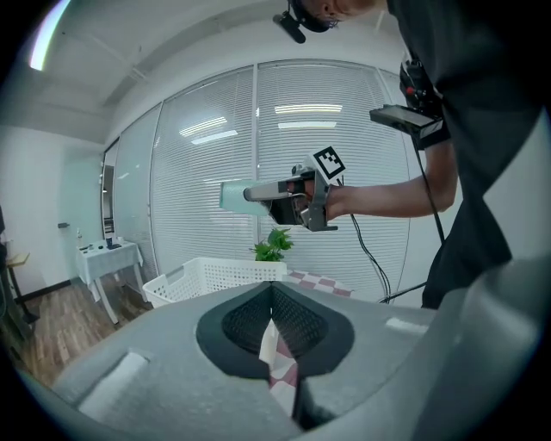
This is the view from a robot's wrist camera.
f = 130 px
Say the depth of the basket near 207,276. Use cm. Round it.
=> 46 centimetres
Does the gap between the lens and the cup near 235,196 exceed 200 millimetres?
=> Yes
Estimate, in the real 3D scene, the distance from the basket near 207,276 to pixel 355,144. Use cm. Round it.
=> 113 centimetres
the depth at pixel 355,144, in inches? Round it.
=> 28 inches
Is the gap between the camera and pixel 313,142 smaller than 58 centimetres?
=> No
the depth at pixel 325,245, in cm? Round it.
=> 80 centimetres
